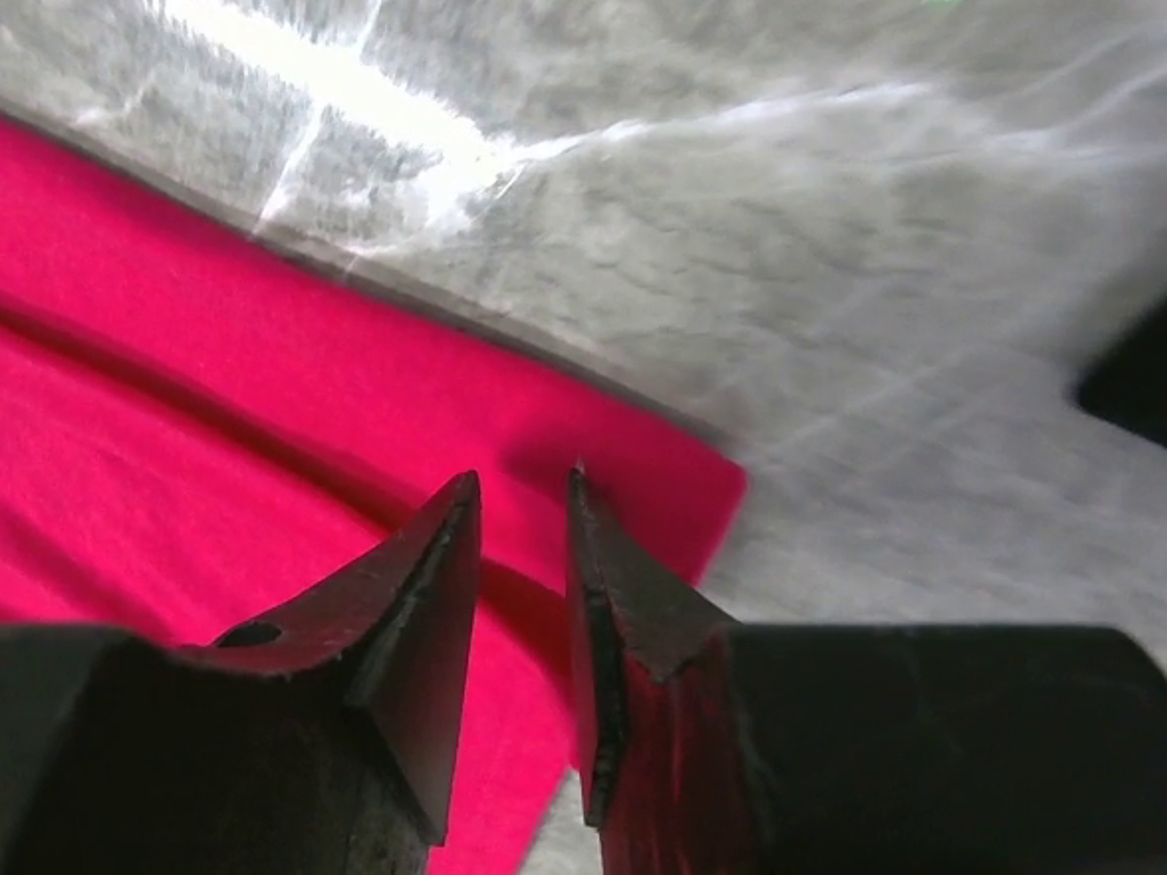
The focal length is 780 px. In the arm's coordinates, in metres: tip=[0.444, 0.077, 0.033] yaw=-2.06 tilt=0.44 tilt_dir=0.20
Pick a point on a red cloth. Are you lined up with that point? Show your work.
Red cloth: at (159, 427)
Spot straight below the gripper: (545, 444)
Offset right in the picture ≈ -0.101 m
Offset up in the picture ≈ -0.013 m, ignoring height (the point only appears above the landing spot because of the viewpoint)
Picture right, in the arm's axes = (cos(yaw), sin(yaw)) = (cos(-2.06), sin(-2.06)) = (-0.470, -0.883)
Picture up, in the arm's axes = (-sin(yaw), cos(yaw)) = (0.883, -0.470)
Move = offset right × picture right + offset up × picture up = -0.101 × (-0.470, -0.883) + (-0.013) × (0.883, -0.470) = (0.036, 0.095) m
New position = tip + move = (0.444, 0.077) + (0.036, 0.095) = (0.480, 0.172) m
Distance to move = √(0.036² + 0.095²) = 0.102 m
Lined up (within 0.02 m)? 0.102 ≥ 0.02, so no
